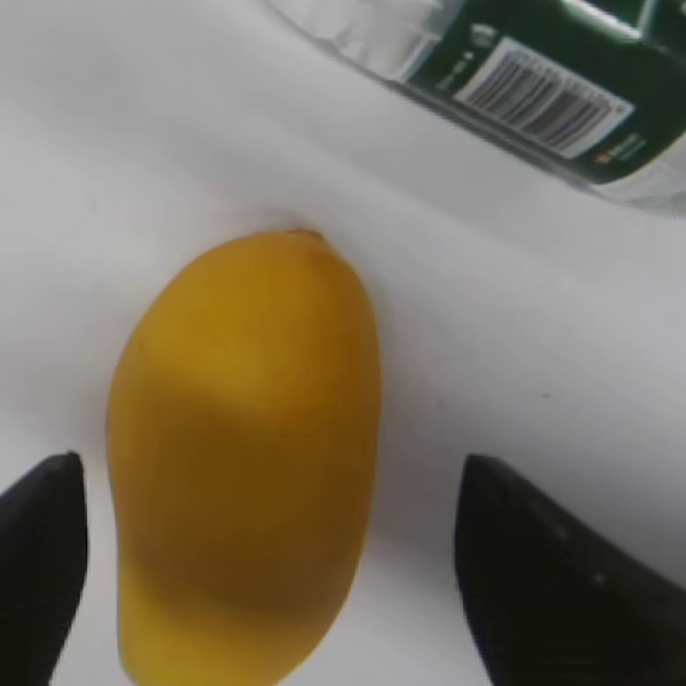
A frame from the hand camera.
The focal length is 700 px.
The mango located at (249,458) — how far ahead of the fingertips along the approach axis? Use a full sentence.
The approach depth from the fingertips to the mango located at (249,458) is about 0.027m.
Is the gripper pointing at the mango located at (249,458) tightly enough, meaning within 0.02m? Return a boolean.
True
